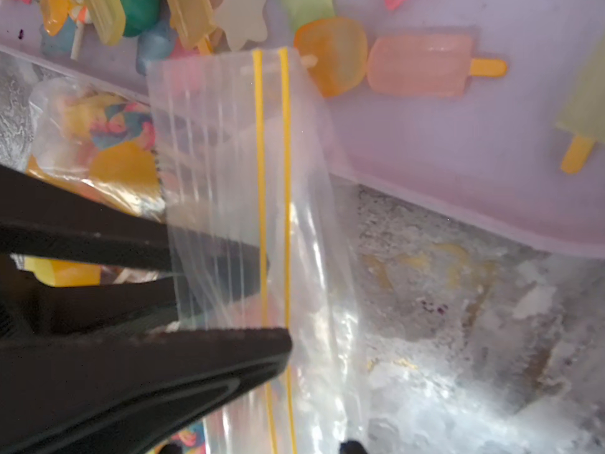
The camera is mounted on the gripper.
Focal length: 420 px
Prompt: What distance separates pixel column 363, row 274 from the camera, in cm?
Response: approx. 14.3 cm

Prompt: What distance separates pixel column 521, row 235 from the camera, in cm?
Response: approx. 10.8 cm

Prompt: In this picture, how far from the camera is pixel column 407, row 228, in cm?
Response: approx. 13.5 cm

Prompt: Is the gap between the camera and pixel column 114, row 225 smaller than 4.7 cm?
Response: no

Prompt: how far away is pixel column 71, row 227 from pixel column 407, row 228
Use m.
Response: approx. 0.096 m

